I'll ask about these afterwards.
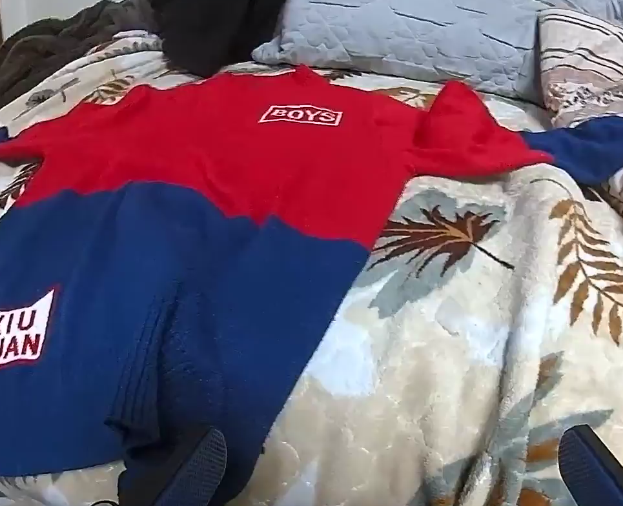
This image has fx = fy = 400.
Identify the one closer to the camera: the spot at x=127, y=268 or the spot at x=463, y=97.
spot at x=127, y=268
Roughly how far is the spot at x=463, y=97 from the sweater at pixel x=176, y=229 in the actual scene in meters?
0.310
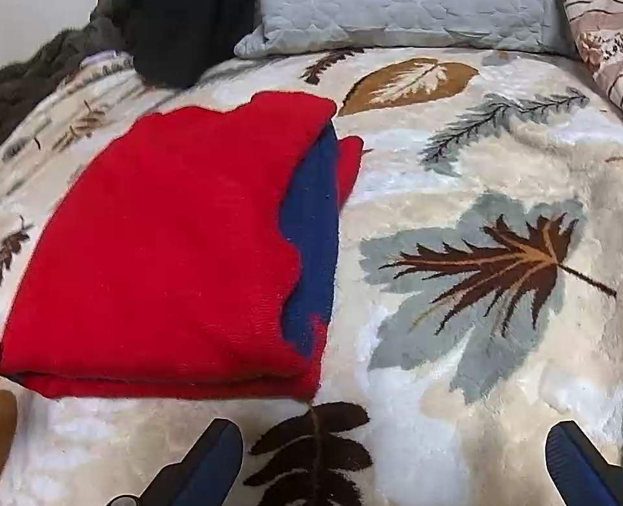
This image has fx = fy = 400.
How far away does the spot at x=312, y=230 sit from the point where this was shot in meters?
0.194
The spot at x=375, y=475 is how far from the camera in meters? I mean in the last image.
0.140
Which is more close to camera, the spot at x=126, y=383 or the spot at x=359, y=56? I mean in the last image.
spot at x=126, y=383
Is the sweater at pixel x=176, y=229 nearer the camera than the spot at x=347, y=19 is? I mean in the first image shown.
Yes.
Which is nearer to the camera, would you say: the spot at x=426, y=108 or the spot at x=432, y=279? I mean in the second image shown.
spot at x=432, y=279
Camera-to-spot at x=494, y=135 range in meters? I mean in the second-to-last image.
0.358
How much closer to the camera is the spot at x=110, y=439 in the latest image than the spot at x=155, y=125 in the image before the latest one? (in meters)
0.237
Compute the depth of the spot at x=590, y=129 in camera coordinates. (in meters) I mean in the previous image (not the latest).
0.355
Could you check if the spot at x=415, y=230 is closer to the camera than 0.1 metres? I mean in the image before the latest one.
No.
